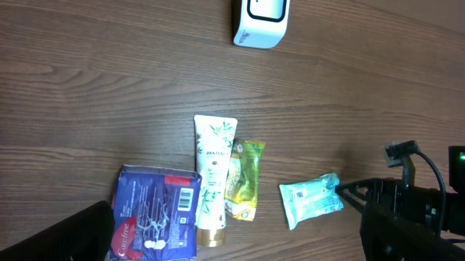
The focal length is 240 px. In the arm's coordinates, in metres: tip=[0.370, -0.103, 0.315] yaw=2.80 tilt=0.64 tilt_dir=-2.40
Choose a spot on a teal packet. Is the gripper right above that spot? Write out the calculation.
Teal packet: pixel (310, 198)
Where the gripper would land: (171, 170)
Error right in the picture ≈ 0.271 m
Error up in the picture ≈ -0.059 m
Picture right, in the arm's axes = (cos(yaw), sin(yaw)) = (cos(2.80), sin(2.80)) = (-0.942, 0.335)
Picture up, in the arm's axes = (-sin(yaw), cos(yaw)) = (-0.335, -0.942)
Move = error right × picture right + error up × picture up = 0.271 × (-0.942, 0.335) + (-0.059) × (-0.335, -0.942) = (-0.236, 0.146) m
New position = tip + move = (0.370, -0.103) + (-0.236, 0.146) = (0.134, 0.043) m
Distance to move = √((-0.236)² + 0.146²) = 0.278 m
Lined up (within 0.02 m)? 0.278 ≥ 0.02, so no
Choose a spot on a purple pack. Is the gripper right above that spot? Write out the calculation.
Purple pack: pixel (155, 198)
Where the gripper would land: (171, 170)
Error right in the picture ≈ -0.021 m
Error up in the picture ≈ -0.038 m
Picture right, in the arm's axes = (cos(yaw), sin(yaw)) = (cos(2.80), sin(2.80)) = (-0.942, 0.335)
Picture up, in the arm's axes = (-sin(yaw), cos(yaw)) = (-0.335, -0.942)
Move = error right × picture right + error up × picture up = -0.021 × (-0.942, 0.335) + (-0.038) × (-0.335, -0.942) = (0.033, 0.029) m
New position = tip + move = (0.370, -0.103) + (0.033, 0.029) = (0.403, -0.074) m
Distance to move = √(0.033² + 0.029²) = 0.044 m
Lined up (within 0.02 m)? 0.044 ≥ 0.02, so no
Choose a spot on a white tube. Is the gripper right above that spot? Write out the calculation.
White tube: pixel (215, 127)
Where the gripper would land: (171, 170)
Error right in the picture ≈ 0.074 m
Error up in the picture ≈ 0.072 m
Picture right, in the arm's axes = (cos(yaw), sin(yaw)) = (cos(2.80), sin(2.80)) = (-0.942, 0.335)
Picture up, in the arm's axes = (-sin(yaw), cos(yaw)) = (-0.335, -0.942)
Move = error right × picture right + error up × picture up = 0.074 × (-0.942, 0.335) + 0.072 × (-0.335, -0.942) = (-0.094, -0.043) m
New position = tip + move = (0.370, -0.103) + (-0.094, -0.043) = (0.276, -0.146) m
Distance to move = √((-0.094)² + (-0.043)²) = 0.103 m
Lined up (within 0.02 m)? 0.103 ≥ 0.02, so no
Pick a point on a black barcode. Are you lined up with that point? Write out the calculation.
Black barcode: pixel (184, 204)
Where the gripper would land: (171, 170)
Error right in the picture ≈ 0.020 m
Error up in the picture ≈ -0.048 m
Picture right, in the arm's axes = (cos(yaw), sin(yaw)) = (cos(2.80), sin(2.80)) = (-0.942, 0.335)
Picture up, in the arm's axes = (-sin(yaw), cos(yaw)) = (-0.335, -0.942)
Move = error right × picture right + error up × picture up = 0.020 × (-0.942, 0.335) + (-0.048) × (-0.335, -0.942) = (-0.003, 0.052) m
New position = tip + move = (0.370, -0.103) + (-0.003, 0.052) = (0.367, -0.051) m
Distance to move = √((-0.003)² + 0.052²) = 0.052 m
Lined up (within 0.02 m)? 0.052 ≥ 0.02, so no
